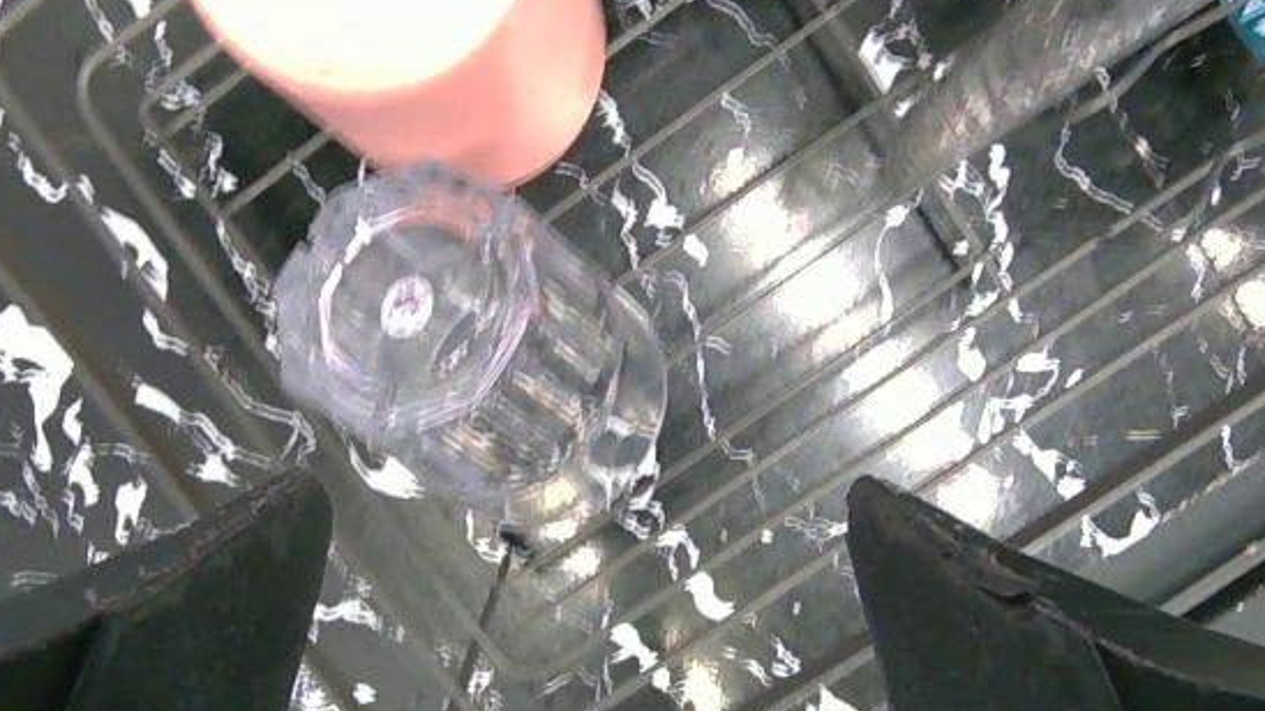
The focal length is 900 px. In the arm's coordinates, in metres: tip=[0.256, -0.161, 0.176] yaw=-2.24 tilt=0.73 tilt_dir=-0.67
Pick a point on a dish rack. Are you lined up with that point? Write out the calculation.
Dish rack: at (1058, 335)
Where the gripper would land if lowered vertically: (595, 425)
Offset right in the image ≈ 0.161 m
Offset up in the image ≈ 0.015 m
Image right, in the arm's axes = (cos(yaw), sin(yaw)) = (cos(-2.24), sin(-2.24)) = (-0.620, -0.784)
Image up, in the arm's axes = (-sin(yaw), cos(yaw)) = (0.784, -0.620)
Move = offset right × image right + offset up × image up = 0.161 × (-0.620, -0.784) + 0.015 × (0.784, -0.620) = (-0.088, -0.136) m
Target = tip + move = (0.256, -0.161) + (-0.088, -0.136) = (0.168, -0.297) m
Length of the move = √((-0.088)² + (-0.136)²) = 0.162 m
Lined up (within 0.02 m)? 0.162 ≥ 0.02, so no
